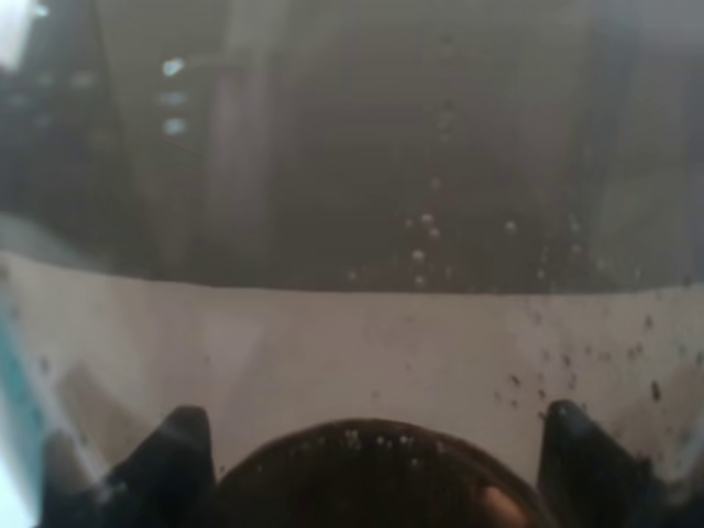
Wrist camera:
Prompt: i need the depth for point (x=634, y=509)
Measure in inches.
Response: 3.7 inches

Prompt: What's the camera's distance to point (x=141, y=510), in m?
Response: 0.102 meters

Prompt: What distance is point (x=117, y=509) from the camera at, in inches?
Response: 3.7 inches

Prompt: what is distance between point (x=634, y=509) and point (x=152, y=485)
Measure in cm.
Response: 7.1 centimeters

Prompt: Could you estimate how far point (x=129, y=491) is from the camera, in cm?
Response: 9.9 centimeters

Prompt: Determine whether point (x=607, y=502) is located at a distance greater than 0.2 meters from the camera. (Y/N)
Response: N

